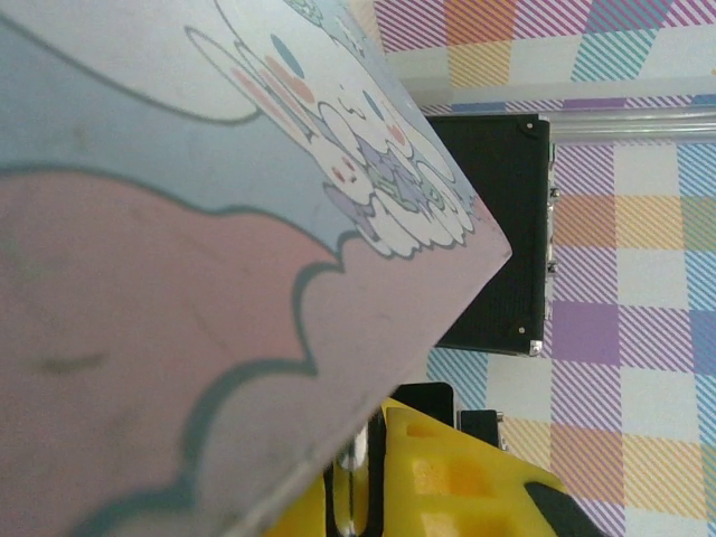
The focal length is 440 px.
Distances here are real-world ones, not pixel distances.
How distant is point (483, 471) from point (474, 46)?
66.5cm

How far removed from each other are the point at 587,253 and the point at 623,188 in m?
0.123

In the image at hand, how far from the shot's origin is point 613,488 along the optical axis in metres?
0.561

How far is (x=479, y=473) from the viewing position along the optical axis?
7.1cm

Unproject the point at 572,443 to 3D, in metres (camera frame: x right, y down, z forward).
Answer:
(0.298, 0.234, 0.588)

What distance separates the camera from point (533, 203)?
0.516 meters

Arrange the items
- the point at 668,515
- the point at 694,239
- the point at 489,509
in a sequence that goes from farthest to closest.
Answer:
1. the point at 694,239
2. the point at 668,515
3. the point at 489,509

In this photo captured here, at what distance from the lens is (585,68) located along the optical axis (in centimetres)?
62.7

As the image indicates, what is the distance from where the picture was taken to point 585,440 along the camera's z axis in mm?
585

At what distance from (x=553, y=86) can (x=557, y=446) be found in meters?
0.528

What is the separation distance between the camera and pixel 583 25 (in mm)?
560

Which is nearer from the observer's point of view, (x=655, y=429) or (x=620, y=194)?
(x=655, y=429)

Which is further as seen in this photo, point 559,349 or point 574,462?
point 559,349

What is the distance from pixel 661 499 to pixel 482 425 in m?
0.521

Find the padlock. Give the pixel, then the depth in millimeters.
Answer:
(355, 463), 74 millimeters

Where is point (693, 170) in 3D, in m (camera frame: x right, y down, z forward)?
(0.520, -0.152, 0.662)

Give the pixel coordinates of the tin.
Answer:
(169,281)

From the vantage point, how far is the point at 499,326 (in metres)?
0.490

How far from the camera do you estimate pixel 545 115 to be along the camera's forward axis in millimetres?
719
